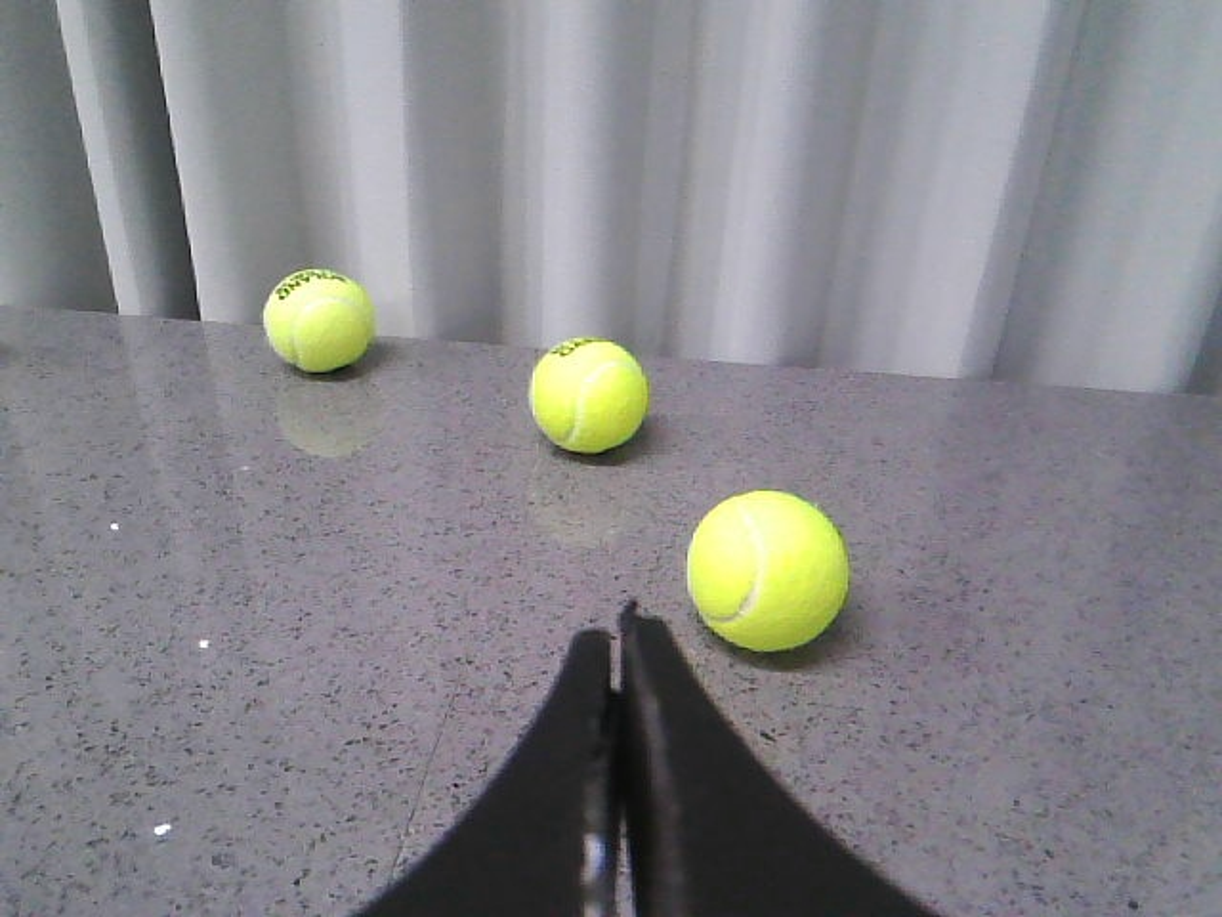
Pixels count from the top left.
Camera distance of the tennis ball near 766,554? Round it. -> 37 cm
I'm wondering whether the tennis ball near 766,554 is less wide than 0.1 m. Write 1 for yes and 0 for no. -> 1
